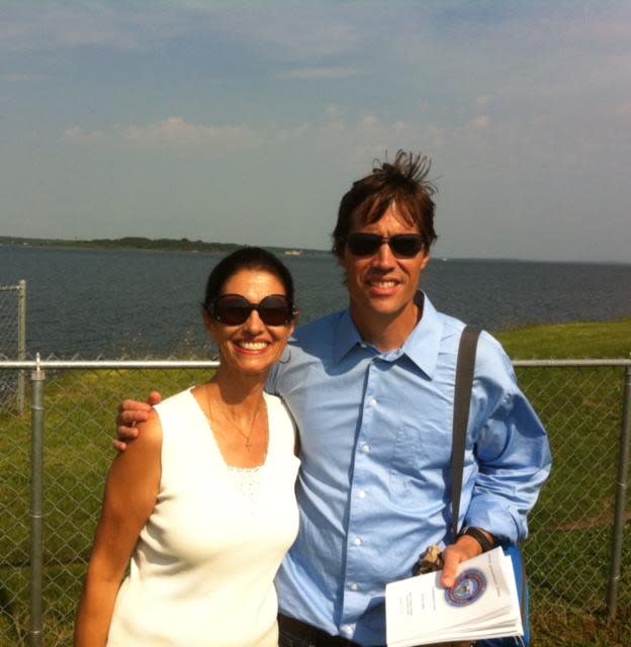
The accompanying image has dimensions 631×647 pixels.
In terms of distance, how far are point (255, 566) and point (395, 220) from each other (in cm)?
117

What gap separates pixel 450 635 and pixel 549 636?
308 cm

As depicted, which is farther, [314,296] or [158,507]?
[314,296]

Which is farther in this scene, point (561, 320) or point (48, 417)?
point (561, 320)

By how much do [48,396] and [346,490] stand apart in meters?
9.33

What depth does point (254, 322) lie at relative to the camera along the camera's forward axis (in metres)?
2.42

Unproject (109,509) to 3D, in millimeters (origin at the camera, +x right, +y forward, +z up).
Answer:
(-597, 2252, -538)

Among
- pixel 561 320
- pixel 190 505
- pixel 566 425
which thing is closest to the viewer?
pixel 190 505

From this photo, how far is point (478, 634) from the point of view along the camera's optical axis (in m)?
2.24

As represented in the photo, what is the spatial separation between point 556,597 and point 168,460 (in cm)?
412

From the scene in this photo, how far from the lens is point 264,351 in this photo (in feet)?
8.15

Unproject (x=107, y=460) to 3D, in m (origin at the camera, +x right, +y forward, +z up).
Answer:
(-2.15, 8.05, -1.42)

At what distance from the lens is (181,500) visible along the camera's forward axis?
2.25 meters

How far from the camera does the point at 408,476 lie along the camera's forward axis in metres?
2.55

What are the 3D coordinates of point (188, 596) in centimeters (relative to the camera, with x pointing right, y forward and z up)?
(-37, 229, -81)

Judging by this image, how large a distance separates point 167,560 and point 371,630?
2.43 ft

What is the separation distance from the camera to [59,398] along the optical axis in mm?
10180

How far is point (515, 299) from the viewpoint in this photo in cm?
5916

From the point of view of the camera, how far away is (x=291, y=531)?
2.41 metres

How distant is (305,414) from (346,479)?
10.1 inches

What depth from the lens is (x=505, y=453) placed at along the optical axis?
2627 mm

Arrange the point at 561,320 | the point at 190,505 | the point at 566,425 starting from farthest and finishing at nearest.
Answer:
the point at 561,320, the point at 566,425, the point at 190,505

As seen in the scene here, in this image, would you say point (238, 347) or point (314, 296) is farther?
point (314, 296)
